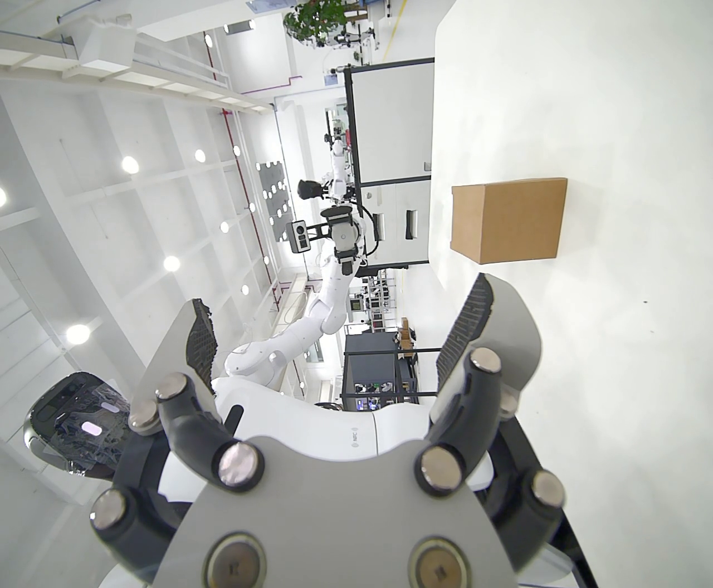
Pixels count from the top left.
Determine the physical width of the brown corrugated-cardboard carton at x=503, y=221. In cm, please. Answer: It measures about 11.3 centimetres.
